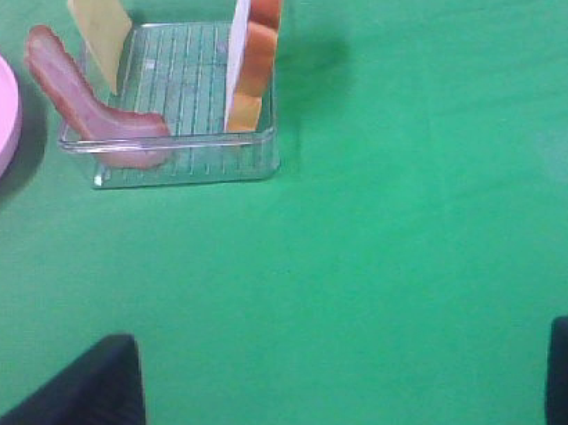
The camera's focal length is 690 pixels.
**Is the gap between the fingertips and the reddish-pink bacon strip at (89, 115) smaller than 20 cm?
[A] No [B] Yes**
A

